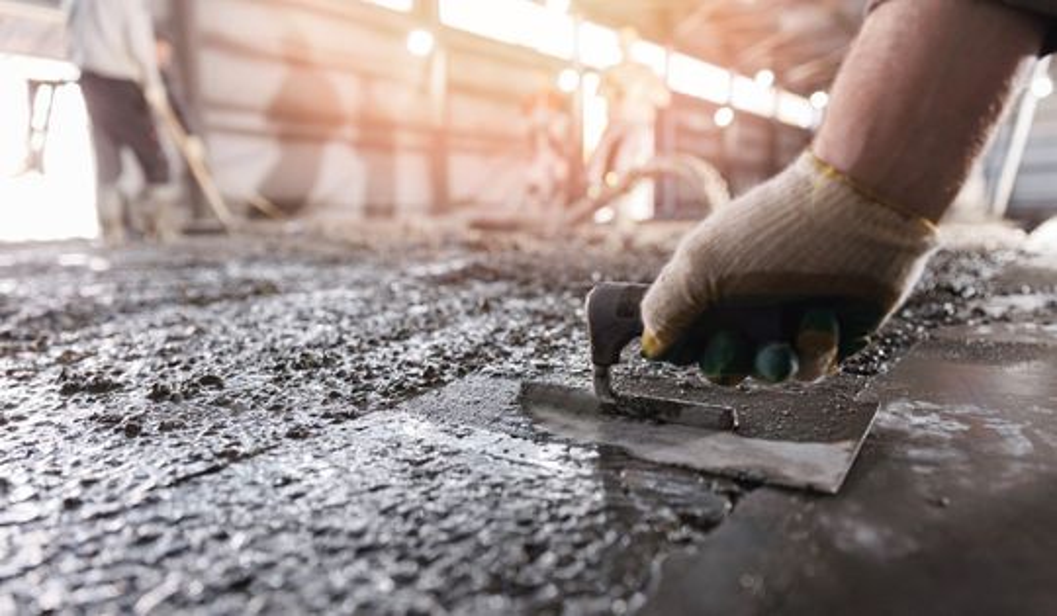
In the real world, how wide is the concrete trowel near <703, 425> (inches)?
I'd put it at 4.2 inches.
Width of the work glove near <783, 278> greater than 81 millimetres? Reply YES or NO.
YES
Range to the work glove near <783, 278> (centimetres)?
53.0 centimetres, roughly.
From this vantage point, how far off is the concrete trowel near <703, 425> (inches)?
22.7 inches or so.
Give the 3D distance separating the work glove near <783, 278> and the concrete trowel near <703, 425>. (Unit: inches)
It comes to 4.5 inches.
